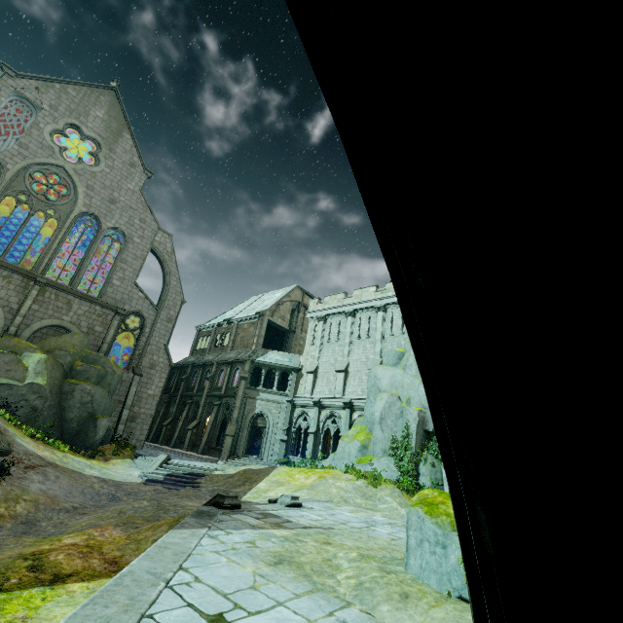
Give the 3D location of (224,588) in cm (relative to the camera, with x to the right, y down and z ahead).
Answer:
(-125, 397, 447)

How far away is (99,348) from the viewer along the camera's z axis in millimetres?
25422

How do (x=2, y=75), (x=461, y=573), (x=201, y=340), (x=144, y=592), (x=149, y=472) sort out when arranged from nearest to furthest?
(x=144, y=592)
(x=461, y=573)
(x=149, y=472)
(x=2, y=75)
(x=201, y=340)

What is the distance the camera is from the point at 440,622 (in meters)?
4.20

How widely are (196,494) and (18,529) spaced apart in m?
7.82

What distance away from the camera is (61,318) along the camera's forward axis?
23906 mm

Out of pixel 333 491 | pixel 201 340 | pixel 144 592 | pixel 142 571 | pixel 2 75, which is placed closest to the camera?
pixel 144 592

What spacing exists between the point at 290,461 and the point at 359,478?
1169 cm

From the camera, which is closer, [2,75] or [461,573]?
[461,573]

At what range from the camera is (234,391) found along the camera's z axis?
3022 cm

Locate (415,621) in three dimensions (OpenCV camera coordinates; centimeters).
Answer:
(141, 421, 423)

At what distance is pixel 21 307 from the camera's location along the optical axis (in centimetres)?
2195

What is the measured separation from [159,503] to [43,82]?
33461 mm

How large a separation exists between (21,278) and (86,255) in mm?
4713

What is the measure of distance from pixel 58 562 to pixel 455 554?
7846mm

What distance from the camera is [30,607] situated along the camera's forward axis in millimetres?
4902

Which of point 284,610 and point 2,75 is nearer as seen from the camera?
point 284,610

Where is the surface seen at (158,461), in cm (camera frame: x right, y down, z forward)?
(-961, 943, 1953)

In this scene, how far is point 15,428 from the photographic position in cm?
1590

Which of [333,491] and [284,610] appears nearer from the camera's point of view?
[284,610]

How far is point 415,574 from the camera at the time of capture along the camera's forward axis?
5.50 meters

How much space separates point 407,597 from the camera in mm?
4750

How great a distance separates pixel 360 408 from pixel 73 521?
1852 cm
